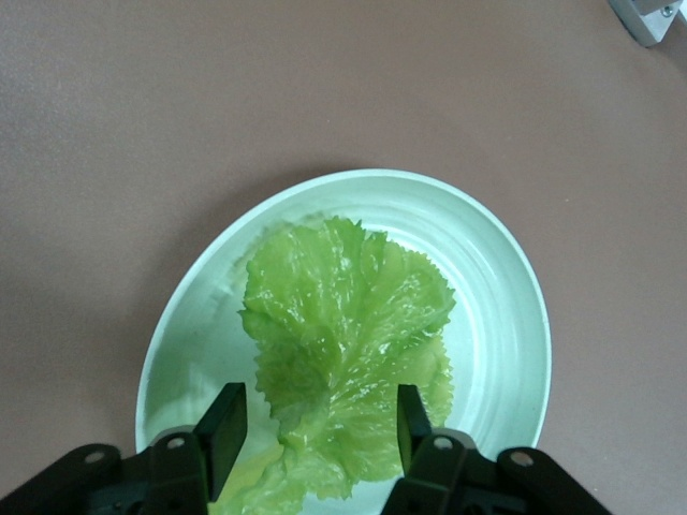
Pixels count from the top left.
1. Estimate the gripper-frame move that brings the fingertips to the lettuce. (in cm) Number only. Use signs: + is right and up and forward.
1.0, 3.5, 0.1
